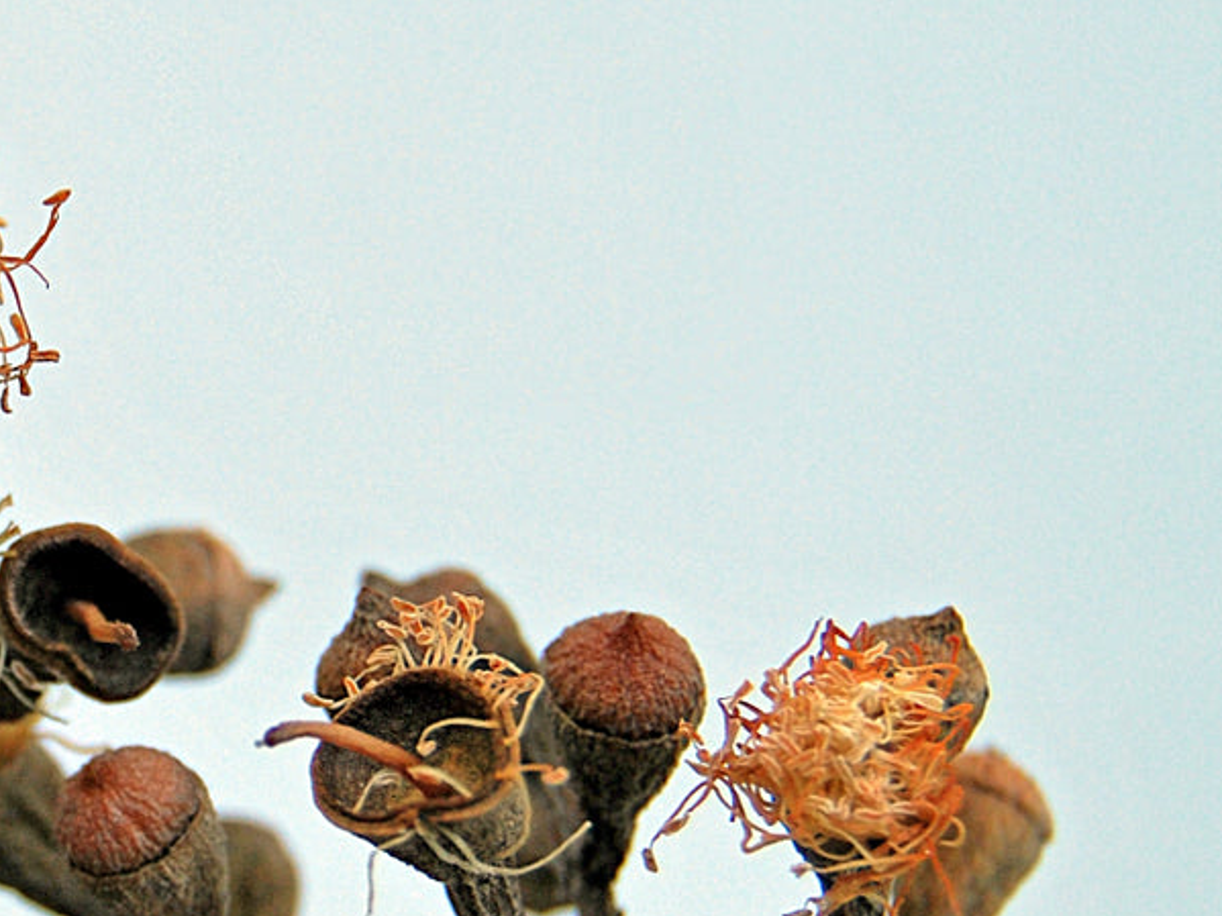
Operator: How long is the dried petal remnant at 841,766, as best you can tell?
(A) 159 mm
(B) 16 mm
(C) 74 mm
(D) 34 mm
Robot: B
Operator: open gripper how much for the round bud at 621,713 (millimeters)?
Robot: 7 mm
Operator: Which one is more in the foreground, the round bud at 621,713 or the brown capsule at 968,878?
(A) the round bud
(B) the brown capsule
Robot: A
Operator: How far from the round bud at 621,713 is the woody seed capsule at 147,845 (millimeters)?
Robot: 23 mm
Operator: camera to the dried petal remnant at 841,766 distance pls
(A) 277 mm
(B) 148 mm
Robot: B
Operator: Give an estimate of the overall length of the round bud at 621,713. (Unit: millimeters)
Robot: 11 mm
